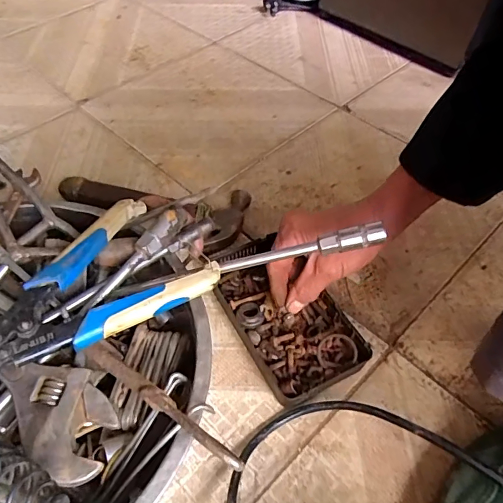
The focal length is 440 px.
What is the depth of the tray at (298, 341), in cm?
46.3
